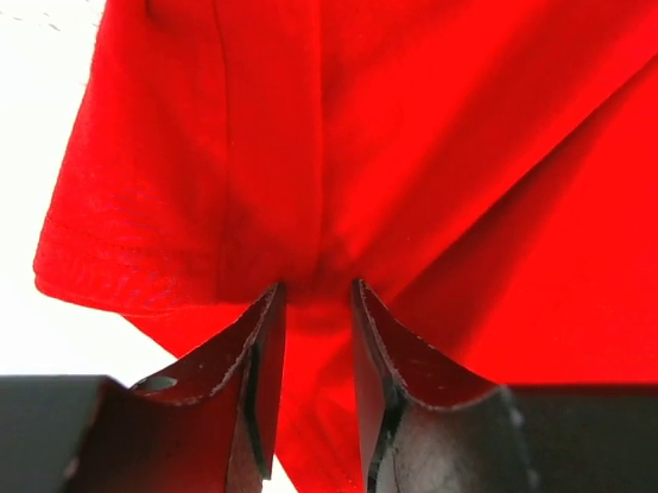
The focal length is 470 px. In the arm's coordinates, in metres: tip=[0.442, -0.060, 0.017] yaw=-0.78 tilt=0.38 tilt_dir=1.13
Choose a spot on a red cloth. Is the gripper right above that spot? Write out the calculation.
Red cloth: at (455, 127)
Spot straight below the gripper: (316, 290)
Error right in the picture ≈ 0.036 m
Error up in the picture ≈ 0.053 m
Picture right, in the arm's axes = (cos(yaw), sin(yaw)) = (cos(-0.78), sin(-0.78)) = (0.711, -0.703)
Picture up, in the arm's axes = (-sin(yaw), cos(yaw)) = (0.703, 0.711)
Move = error right · picture right + error up · picture up = 0.036 · (0.711, -0.703) + 0.053 · (0.703, 0.711) = (0.063, 0.012) m
Goal = tip + move = (0.442, -0.060) + (0.063, 0.012) = (0.505, -0.048) m
Distance to move = √(0.063² + 0.012²) = 0.064 m
Lined up (within 0.02 m)? 0.064 ≥ 0.02, so no
